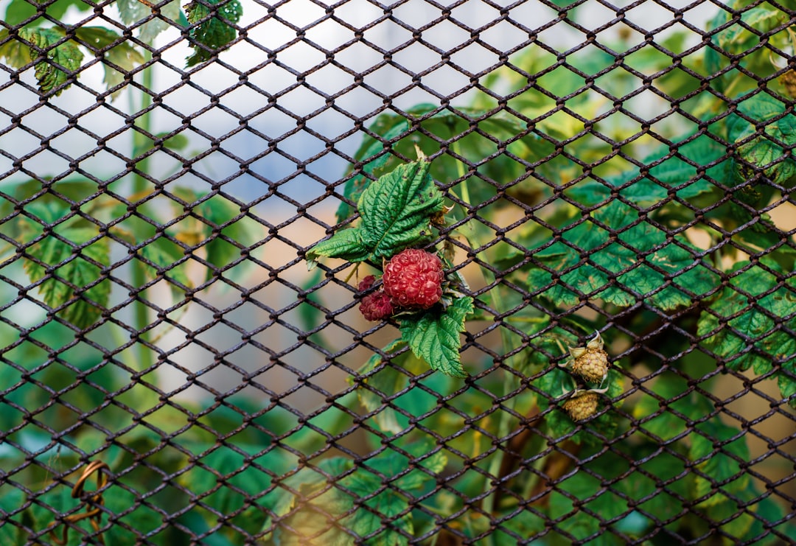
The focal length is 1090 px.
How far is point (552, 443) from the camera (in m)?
0.395
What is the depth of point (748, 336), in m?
0.395
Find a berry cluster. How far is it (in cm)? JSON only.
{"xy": [589, 373], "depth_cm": 38.3}
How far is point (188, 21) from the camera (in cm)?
36.8
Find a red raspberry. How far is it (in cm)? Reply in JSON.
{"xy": [414, 278], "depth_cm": 34.9}
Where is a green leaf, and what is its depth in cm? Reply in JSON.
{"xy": [629, 256], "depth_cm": 39.3}
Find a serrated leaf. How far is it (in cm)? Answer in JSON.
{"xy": [388, 217], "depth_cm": 35.9}
